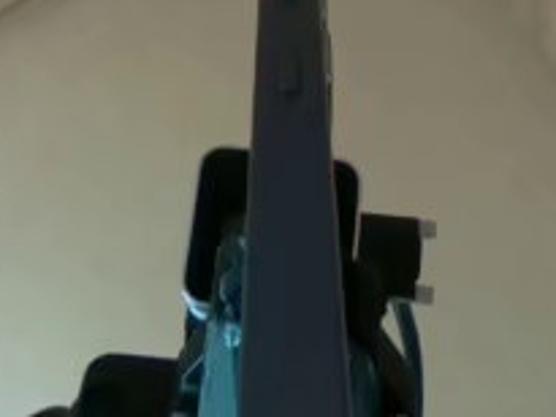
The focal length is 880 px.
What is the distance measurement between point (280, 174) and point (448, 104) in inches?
28.39

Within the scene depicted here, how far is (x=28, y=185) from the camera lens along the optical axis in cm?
86.5

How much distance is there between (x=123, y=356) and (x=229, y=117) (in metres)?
0.640

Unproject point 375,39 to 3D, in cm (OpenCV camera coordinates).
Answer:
(9.2, -15.8, 81.6)

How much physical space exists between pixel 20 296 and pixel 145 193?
15.6cm

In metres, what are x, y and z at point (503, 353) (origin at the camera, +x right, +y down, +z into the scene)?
(0.196, 0.126, 0.755)

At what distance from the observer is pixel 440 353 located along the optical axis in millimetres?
766

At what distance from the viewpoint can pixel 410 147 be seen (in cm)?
79.6

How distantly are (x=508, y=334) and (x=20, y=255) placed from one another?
18.20 inches

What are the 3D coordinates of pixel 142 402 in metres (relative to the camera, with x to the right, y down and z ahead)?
(-0.029, 0.042, 0.191)

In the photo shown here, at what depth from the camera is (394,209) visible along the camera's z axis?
0.791 m

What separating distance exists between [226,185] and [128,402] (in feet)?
0.188

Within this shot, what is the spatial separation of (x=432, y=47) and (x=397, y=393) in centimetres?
66.8

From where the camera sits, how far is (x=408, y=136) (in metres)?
0.797

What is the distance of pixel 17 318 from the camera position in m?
0.848

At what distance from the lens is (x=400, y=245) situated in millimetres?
222

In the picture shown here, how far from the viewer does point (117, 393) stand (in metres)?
0.192

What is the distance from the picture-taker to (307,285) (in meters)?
0.084
